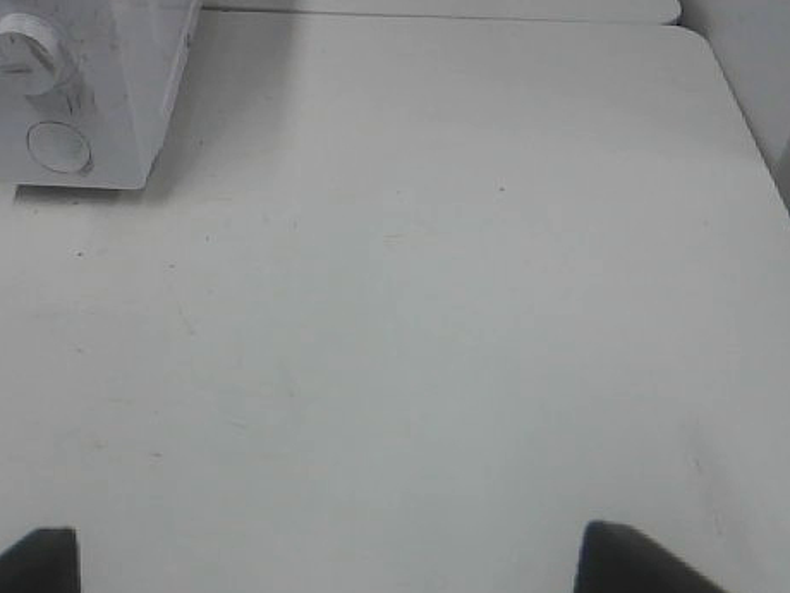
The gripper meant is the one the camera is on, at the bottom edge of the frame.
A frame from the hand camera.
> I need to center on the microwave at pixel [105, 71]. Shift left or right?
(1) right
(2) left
(2) left
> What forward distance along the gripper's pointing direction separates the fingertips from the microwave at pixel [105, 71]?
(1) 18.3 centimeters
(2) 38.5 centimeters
(2) 38.5 centimeters
